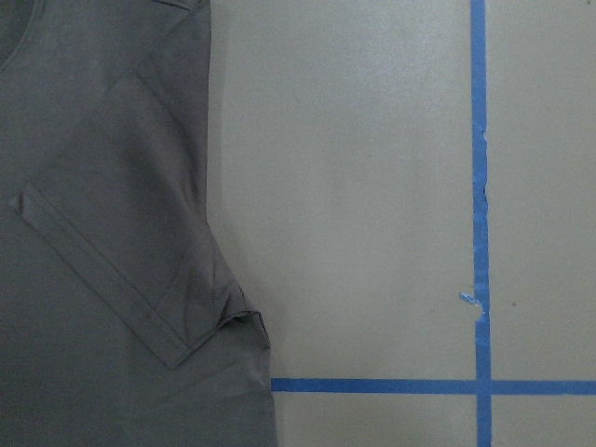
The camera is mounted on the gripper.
Compute the depth of pixel (173, 246) in camera coordinates. Use cm.
Answer:
Around 31.2 cm.
How far away from the viewer does pixel (430, 271) sit? Use cm.
Answer:
Its depth is about 30.3 cm.
what is distance of pixel (253, 297) to the camera
Use cm.
Answer:
Somewhere near 31.1 cm.
